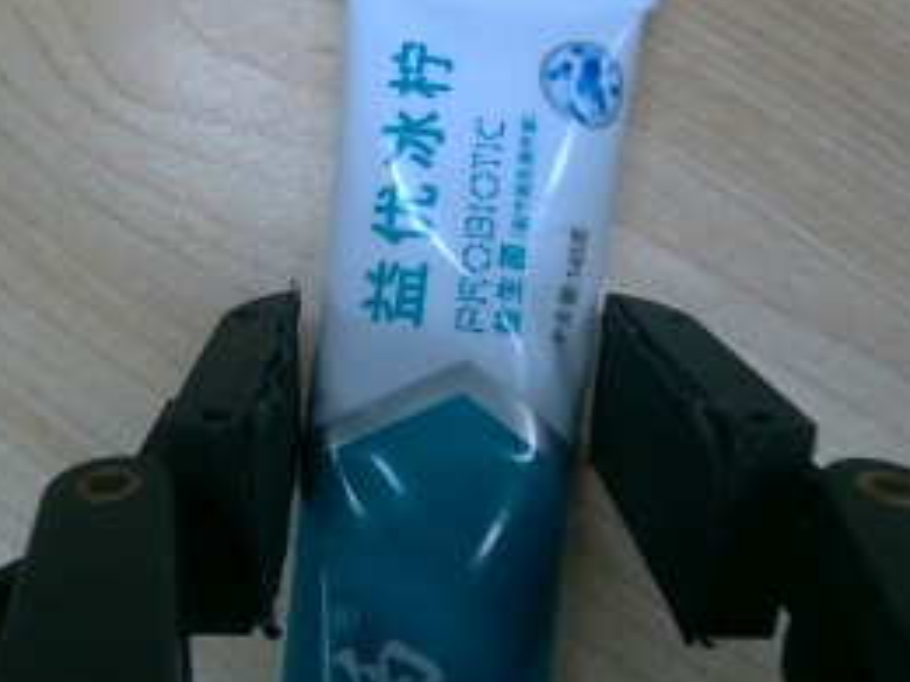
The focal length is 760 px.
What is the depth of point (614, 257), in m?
0.113
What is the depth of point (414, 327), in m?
0.095
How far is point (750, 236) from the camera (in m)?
0.112
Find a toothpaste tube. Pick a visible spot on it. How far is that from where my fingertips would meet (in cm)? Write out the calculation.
Where the fingertips would meet: at (444, 348), depth ≈ 11.2 cm
Toothpaste tube: at (467, 341), depth ≈ 9.5 cm
Ahead = object depth - fingertip depth = 9.5 - 11.2 = -1.7 cm
Right of the fingertips ≈ 0.2 cm
Down from the fingertips ≈ -0.2 cm
Distance = √(ahead² + right² + down²) = √((-1.7)² + 0.2² + (-0.2)²) = 1.7 cm
